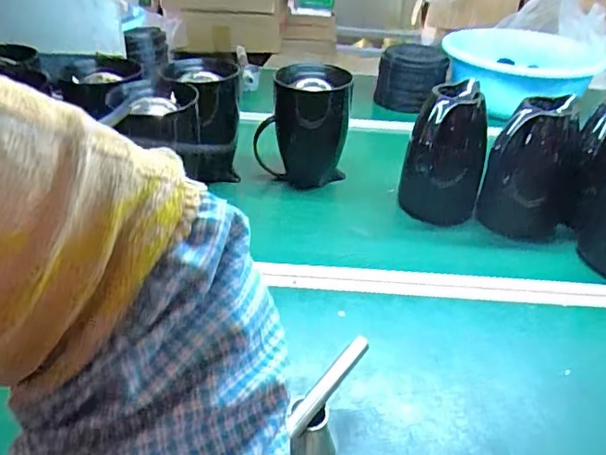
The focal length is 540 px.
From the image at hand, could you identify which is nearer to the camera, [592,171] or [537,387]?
[537,387]

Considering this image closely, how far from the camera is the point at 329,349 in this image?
0.639 metres

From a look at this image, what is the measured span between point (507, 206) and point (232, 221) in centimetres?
76.8

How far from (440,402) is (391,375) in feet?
0.195

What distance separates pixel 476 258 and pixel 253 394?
2.285 feet

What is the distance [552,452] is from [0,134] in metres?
0.564

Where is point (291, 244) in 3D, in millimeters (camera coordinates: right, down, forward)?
(-18, 26, 828)

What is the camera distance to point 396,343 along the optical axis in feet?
2.141

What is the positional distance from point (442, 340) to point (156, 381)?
51.6 cm

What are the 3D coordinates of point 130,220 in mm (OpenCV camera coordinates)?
(-64, -3, 201)

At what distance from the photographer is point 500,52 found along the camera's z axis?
1.545m

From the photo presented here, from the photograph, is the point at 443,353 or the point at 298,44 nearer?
the point at 443,353

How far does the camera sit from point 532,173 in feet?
2.845

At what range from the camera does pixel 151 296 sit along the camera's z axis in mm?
200

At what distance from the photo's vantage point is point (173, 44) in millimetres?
1774

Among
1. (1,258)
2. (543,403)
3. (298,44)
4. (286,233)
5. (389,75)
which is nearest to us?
(1,258)

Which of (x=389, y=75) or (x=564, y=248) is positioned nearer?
(x=564, y=248)

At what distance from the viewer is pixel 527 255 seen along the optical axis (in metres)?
0.853

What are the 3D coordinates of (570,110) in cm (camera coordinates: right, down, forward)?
(40.6, -17.7, 82.5)

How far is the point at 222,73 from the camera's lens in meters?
0.868

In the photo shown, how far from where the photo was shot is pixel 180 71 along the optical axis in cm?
93.6

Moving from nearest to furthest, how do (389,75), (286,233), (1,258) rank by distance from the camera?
1. (1,258)
2. (286,233)
3. (389,75)

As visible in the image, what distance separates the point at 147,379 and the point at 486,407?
0.481 m
